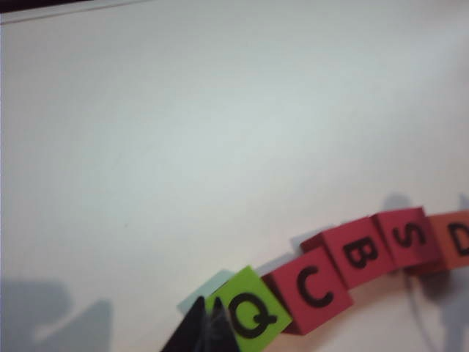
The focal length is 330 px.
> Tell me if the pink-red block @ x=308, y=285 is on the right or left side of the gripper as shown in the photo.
right
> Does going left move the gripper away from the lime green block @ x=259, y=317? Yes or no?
yes
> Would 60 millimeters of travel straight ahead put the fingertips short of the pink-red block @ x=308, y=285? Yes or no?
yes
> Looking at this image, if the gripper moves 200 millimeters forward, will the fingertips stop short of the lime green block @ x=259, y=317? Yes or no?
no
